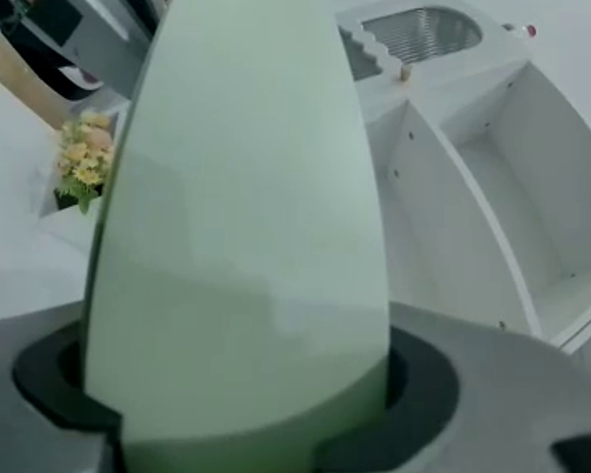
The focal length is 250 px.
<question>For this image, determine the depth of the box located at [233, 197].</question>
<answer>~0.054 m.</answer>
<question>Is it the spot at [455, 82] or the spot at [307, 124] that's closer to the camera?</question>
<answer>The spot at [307, 124].</answer>
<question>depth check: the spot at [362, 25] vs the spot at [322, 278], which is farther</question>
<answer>The spot at [362, 25].</answer>
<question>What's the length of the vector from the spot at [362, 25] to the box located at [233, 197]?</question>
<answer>~0.571 m.</answer>
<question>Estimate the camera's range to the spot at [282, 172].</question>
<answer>~0.059 m.</answer>
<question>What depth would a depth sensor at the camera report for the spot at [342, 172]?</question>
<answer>~0.064 m.</answer>
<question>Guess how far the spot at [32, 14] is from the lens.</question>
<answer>~0.033 m.</answer>
